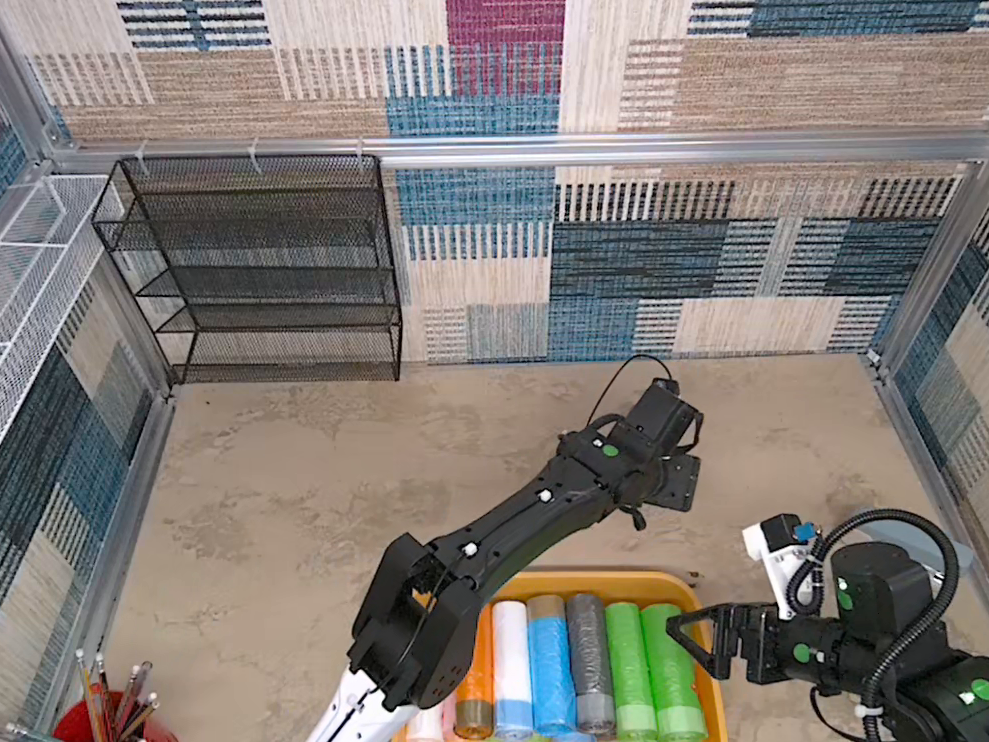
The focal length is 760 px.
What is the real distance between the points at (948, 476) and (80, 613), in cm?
125.1
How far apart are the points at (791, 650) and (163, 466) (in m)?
0.896
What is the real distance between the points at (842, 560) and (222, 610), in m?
0.734
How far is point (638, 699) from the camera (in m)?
0.810
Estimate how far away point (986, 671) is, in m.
0.544
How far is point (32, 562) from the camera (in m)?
0.920
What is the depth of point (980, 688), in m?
0.533
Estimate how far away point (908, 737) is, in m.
0.544
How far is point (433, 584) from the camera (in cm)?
59.0
